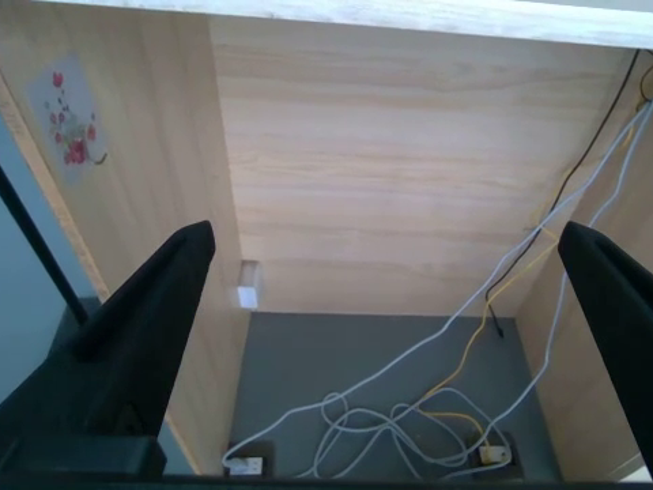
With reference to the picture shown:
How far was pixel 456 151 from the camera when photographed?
0.91 metres

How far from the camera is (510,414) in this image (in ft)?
3.67

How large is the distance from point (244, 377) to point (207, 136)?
2.098 ft

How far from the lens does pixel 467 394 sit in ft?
3.76

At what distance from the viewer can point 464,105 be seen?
33.17 inches

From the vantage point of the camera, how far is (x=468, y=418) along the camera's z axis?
110.5 cm

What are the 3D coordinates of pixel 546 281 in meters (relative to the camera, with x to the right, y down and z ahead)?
(0.556, 0.093, 1.122)

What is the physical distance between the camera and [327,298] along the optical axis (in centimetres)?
123.8

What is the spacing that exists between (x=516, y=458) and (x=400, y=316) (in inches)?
17.68

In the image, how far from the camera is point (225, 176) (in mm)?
905

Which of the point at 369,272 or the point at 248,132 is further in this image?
the point at 369,272

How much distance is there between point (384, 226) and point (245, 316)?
0.43 m

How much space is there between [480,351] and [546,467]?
0.31 m

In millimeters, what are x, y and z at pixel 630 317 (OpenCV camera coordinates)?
(63, 15, 90)

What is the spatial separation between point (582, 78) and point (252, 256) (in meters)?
0.79

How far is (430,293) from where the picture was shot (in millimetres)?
1226

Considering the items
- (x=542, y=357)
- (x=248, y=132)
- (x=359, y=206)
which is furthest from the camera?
(x=542, y=357)

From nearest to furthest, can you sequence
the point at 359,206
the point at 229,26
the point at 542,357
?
1. the point at 229,26
2. the point at 359,206
3. the point at 542,357

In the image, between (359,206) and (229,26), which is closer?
(229,26)

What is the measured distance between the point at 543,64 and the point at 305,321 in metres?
0.83

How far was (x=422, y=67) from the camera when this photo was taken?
79.4 cm

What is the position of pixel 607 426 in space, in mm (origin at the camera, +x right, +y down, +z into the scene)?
(576, 372, 894)

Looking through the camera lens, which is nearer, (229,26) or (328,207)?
(229,26)
